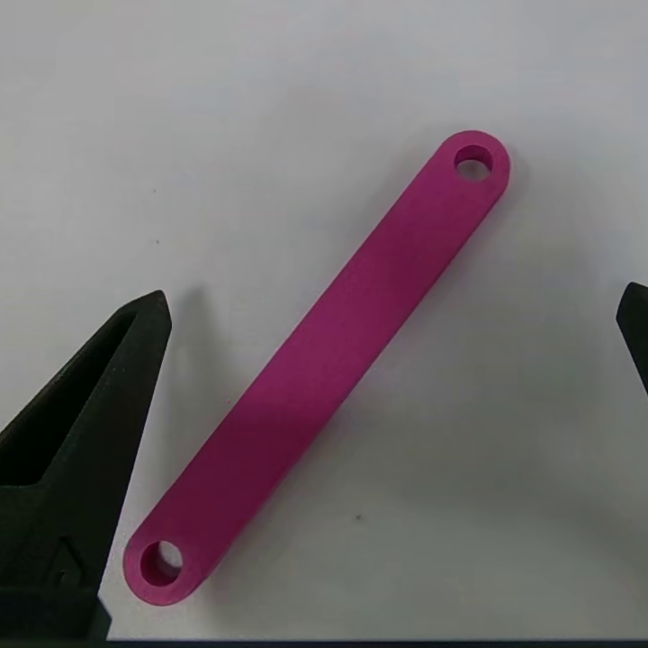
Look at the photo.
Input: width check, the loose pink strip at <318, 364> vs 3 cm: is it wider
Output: No
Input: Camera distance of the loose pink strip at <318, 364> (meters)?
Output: 0.129
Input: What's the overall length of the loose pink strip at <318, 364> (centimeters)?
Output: 12.8
